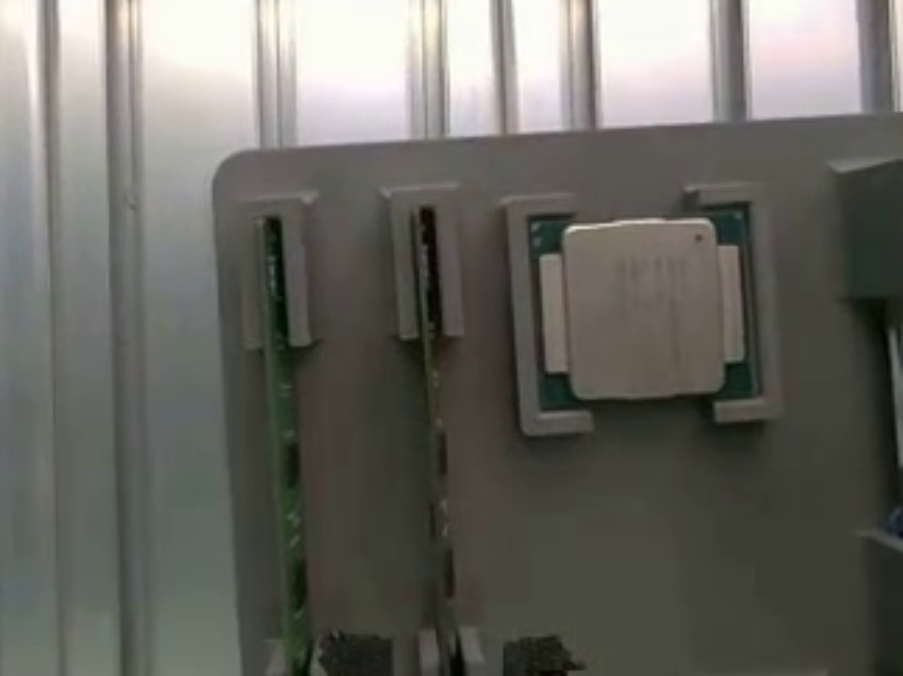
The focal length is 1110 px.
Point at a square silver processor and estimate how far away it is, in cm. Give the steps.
Position in the image: (641, 280)
Endpoints: (640, 221), (647, 396)
Apparent span = sqrt((647 - 640)^2 + (396 - 221)^2) = 175 px
Real span ≈ 4.3 cm
Depth = focal length * real span / apparent span = 1110 * 4.3 / 175 = 27.3 cm
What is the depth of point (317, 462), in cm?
27.7
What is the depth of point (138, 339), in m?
0.285
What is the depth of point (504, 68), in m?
0.292
